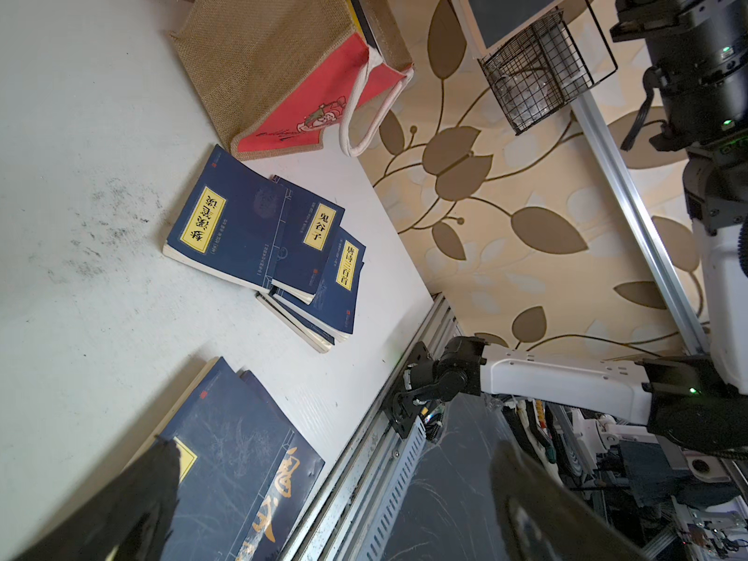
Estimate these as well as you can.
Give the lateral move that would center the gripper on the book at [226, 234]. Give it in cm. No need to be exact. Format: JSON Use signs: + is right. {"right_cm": -14}
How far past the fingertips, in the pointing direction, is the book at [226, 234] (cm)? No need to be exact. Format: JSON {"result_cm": 32}
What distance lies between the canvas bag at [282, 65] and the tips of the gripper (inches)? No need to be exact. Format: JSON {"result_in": 17}
